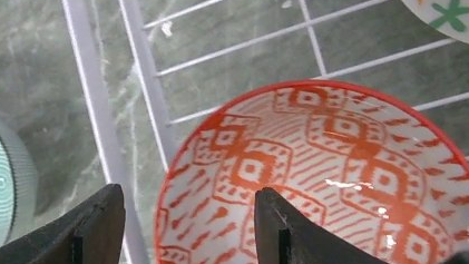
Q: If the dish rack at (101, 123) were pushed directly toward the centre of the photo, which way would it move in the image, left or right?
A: Right
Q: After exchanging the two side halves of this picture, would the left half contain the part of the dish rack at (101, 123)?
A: No
